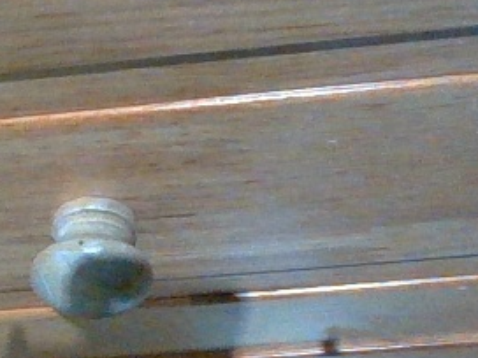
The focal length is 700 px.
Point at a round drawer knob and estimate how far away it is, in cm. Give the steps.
Position in the image: (92, 274)
Edges: (92, 199), (92, 316)
Apparent span = 316 - 199 = 117 px
Real span ~ 2.3 cm
Distance from the camera = focal length * real span / apparent span = 700 * 2.3 / 117 = 13.8 cm
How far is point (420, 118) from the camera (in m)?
0.119
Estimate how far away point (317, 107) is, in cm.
11.7
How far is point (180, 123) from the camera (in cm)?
12.0
